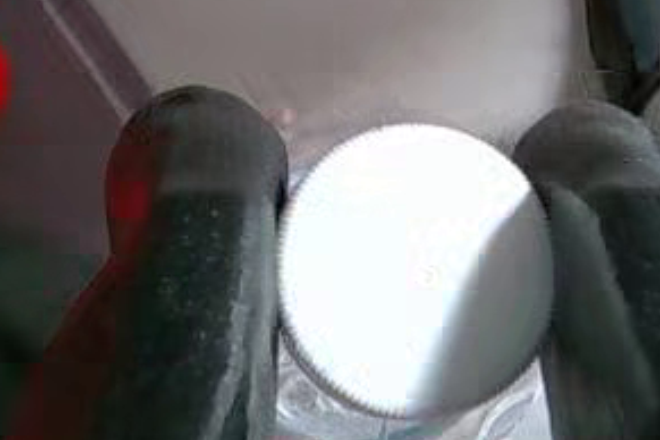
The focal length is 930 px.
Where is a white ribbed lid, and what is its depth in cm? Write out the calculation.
Pixel: (416, 277)
Endpoints: (416, 125), (416, 416)
Span in pixels = 416 - 125 = 291 px
Physical span ≈ 2.6 cm
Depth = focal length × physical span / span in pixels = 930 × 2.6 / 291 = 8.3 cm
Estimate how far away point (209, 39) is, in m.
0.655
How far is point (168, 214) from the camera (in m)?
0.074
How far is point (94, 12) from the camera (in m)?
0.668
